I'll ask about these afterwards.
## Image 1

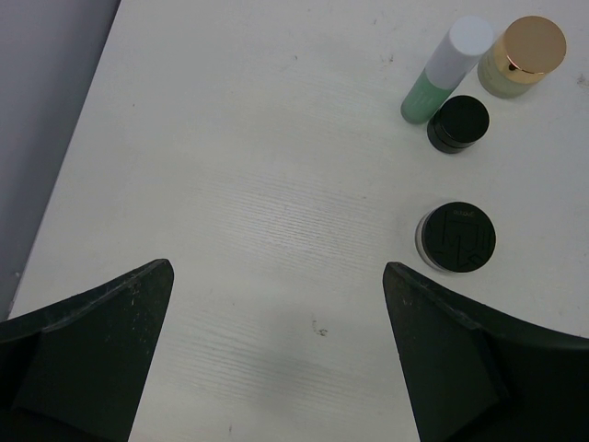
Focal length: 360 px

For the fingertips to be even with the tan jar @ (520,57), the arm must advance 22.8 centimeters.
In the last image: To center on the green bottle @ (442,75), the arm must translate right.
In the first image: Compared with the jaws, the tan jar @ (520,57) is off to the right.
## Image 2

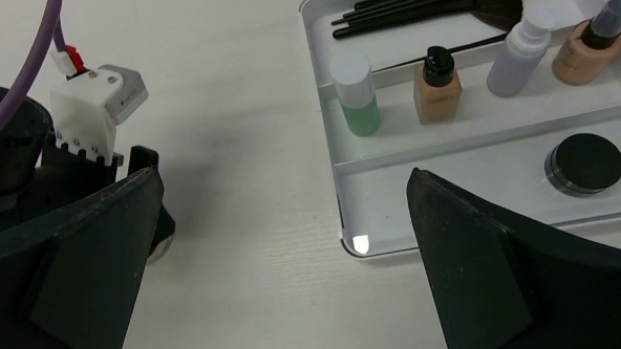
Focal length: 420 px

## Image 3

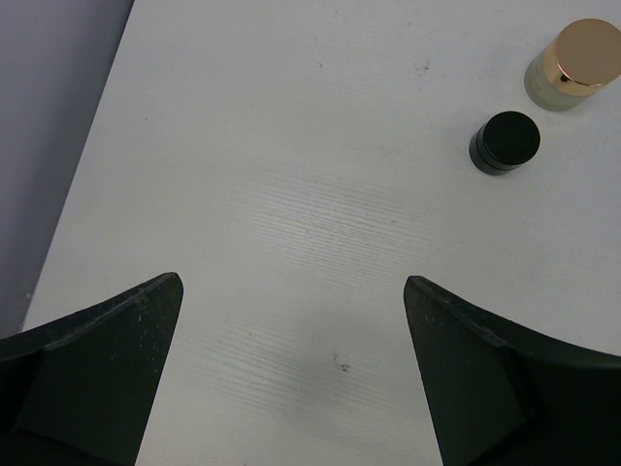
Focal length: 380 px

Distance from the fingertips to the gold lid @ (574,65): 29.2 centimeters.
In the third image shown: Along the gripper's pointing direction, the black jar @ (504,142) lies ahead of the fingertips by 16.6 centimeters.
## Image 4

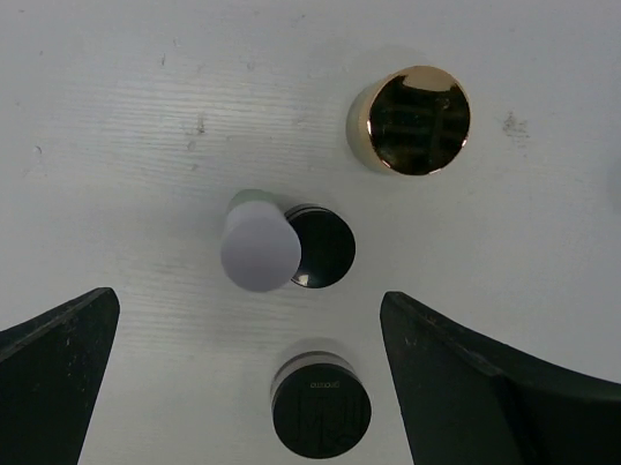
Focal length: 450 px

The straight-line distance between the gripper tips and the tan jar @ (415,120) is 13.9 centimeters.
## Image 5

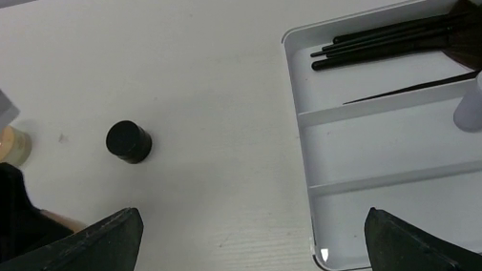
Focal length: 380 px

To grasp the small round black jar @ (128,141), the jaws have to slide left.
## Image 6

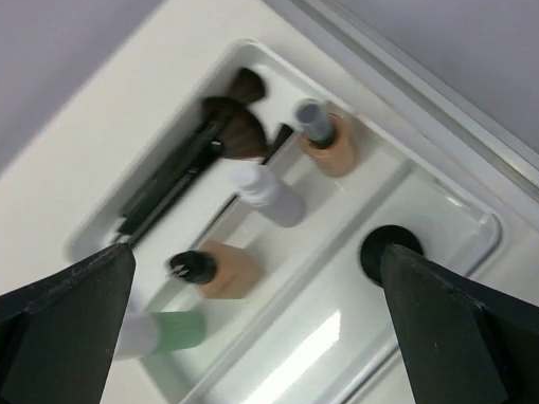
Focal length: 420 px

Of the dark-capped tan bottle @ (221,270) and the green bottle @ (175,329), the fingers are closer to the dark-capped tan bottle.
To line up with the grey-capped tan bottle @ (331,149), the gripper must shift right.
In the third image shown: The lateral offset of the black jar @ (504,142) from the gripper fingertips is 16.1 centimeters to the right.
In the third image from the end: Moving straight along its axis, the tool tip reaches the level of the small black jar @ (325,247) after 7.8 centimeters.
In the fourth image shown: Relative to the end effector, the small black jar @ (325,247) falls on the right.
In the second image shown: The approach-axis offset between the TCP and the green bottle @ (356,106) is 14.3 centimeters.
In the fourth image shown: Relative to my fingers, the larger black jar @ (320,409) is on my right.
